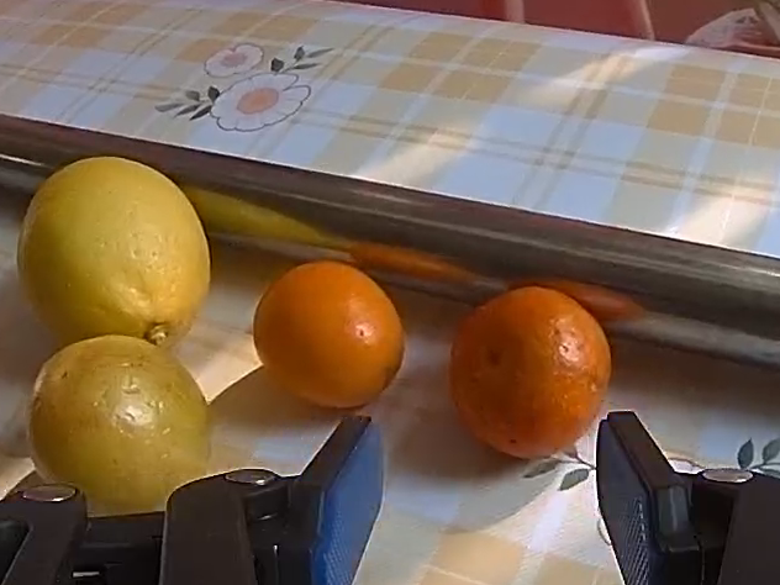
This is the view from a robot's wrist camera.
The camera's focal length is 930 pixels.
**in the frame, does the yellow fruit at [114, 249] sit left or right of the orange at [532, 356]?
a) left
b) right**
a

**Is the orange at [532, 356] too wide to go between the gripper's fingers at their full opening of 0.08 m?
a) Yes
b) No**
b

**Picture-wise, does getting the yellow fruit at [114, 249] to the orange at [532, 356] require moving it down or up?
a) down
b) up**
a

